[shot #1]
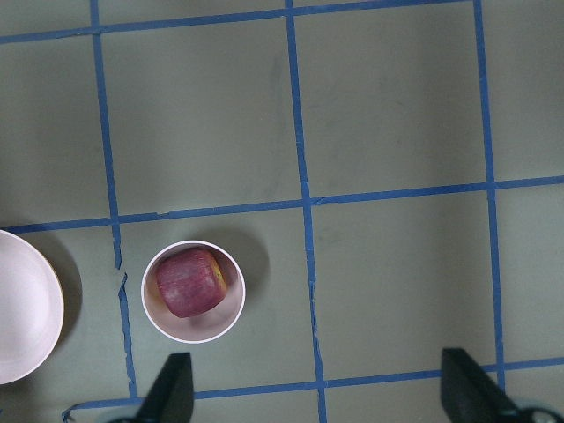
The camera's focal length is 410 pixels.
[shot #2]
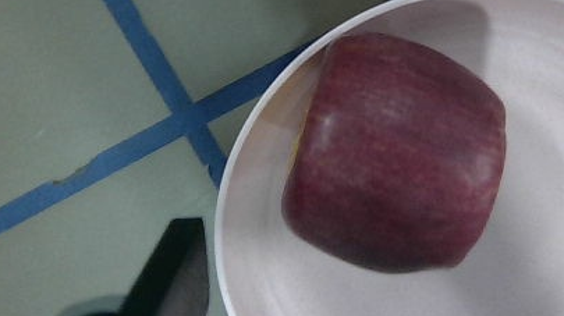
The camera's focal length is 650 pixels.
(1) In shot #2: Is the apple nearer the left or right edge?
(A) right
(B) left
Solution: (A) right
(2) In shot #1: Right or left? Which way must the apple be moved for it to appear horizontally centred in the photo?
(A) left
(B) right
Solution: (B) right
